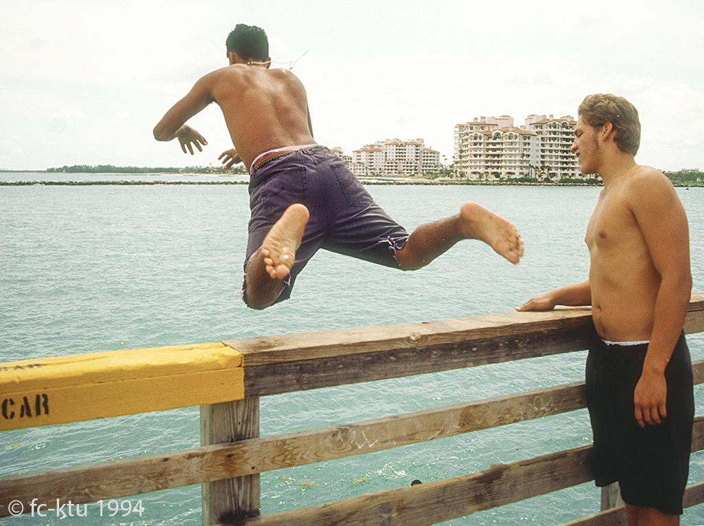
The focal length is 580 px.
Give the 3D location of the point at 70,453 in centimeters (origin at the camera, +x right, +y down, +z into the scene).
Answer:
(-407, 275, 840)

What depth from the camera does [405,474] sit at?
7.43m

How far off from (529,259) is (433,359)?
104ft

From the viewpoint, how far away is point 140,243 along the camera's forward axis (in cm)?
3972

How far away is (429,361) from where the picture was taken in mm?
2090

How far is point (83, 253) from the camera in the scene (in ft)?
112

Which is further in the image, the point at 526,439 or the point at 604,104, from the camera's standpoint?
the point at 526,439

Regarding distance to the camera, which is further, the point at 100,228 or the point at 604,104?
the point at 100,228

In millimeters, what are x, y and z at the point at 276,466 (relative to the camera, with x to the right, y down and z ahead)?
(-239, 638, 1825)

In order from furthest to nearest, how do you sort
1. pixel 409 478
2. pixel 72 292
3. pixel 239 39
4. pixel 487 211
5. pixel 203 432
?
1. pixel 72 292
2. pixel 409 478
3. pixel 239 39
4. pixel 487 211
5. pixel 203 432

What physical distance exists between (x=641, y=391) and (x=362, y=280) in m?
23.6

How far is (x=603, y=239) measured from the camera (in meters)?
2.38

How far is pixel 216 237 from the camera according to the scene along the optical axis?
4384 centimetres

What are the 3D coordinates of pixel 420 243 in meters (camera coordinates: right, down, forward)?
(0.30, -0.08, 2.52)

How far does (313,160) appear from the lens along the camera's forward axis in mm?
2596

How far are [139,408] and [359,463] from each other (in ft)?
21.4

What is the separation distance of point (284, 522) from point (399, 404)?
341 inches

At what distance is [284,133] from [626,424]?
1893mm

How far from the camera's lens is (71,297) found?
21.4 m

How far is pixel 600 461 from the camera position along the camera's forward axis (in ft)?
8.06

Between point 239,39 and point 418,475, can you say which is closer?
point 239,39

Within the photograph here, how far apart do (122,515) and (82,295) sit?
1702 cm

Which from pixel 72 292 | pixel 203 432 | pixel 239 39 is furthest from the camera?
pixel 72 292
